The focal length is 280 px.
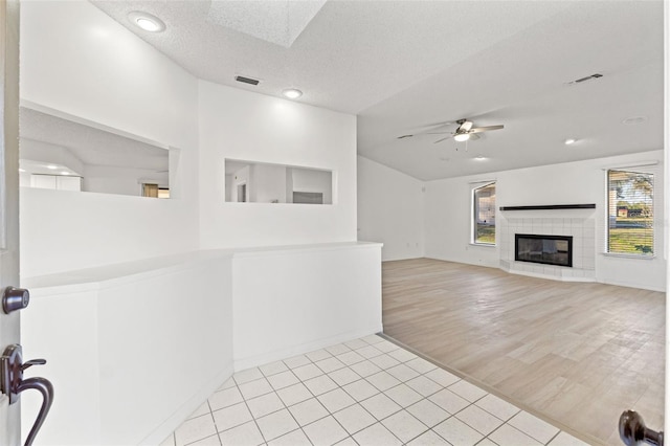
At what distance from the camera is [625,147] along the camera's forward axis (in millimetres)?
4867

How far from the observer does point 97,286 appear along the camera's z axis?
132 cm

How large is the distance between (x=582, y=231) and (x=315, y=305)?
19.7 ft

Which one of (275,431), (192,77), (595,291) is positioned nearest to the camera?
(275,431)

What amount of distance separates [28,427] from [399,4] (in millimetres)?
2822

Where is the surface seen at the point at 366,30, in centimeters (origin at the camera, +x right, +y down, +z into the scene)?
(22, -135, 199)

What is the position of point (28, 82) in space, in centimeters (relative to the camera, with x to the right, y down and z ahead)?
(-148, -68, 137)

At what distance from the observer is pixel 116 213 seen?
6.02 feet

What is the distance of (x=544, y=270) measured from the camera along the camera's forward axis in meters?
6.07

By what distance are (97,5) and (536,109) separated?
4.85 metres

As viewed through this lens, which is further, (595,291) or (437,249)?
(437,249)

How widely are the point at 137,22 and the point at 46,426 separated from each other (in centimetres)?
228

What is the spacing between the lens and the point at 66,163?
2422mm

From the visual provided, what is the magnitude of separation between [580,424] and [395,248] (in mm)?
6605

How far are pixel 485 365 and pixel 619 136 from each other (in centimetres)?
471

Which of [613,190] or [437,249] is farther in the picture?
[437,249]

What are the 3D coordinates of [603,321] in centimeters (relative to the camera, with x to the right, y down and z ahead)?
(332, 122, 350)

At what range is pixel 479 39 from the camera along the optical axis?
2119 mm

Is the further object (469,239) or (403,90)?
(469,239)

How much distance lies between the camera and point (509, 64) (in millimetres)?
2561

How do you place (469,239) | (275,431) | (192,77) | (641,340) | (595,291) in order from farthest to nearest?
1. (469,239)
2. (595,291)
3. (641,340)
4. (192,77)
5. (275,431)

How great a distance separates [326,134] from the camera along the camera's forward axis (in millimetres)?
3307

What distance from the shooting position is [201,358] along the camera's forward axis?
2.01 meters
